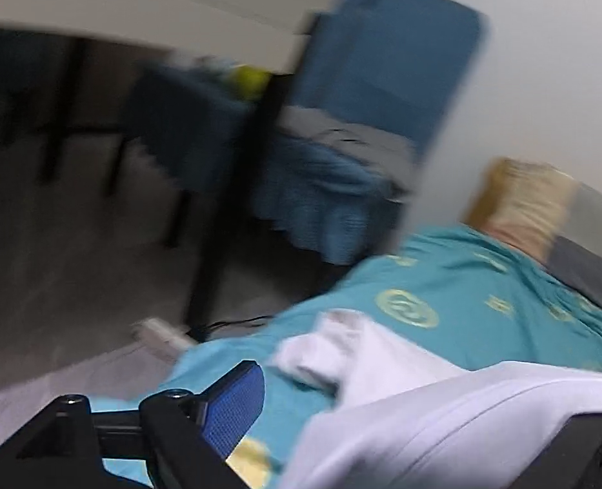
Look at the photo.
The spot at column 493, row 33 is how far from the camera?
1.259 m

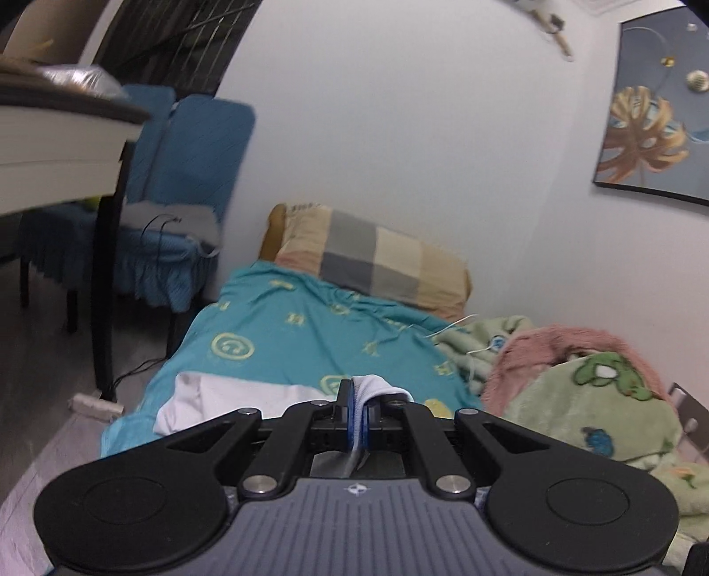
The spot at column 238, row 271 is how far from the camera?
0.904 m

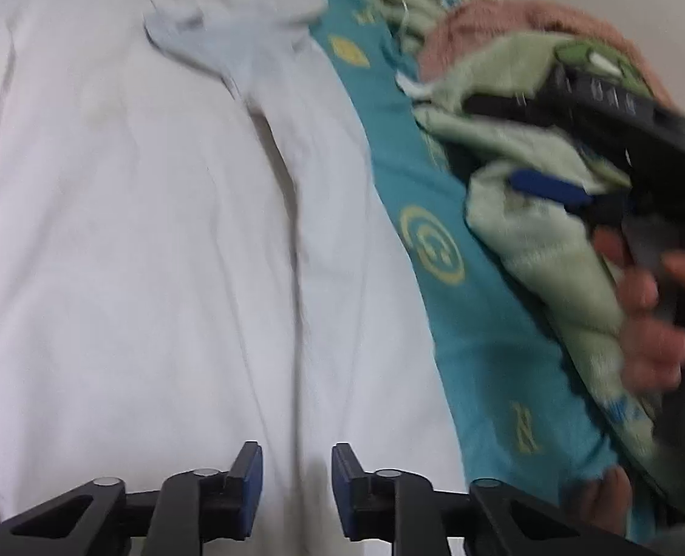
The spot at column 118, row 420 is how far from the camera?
0.179 m

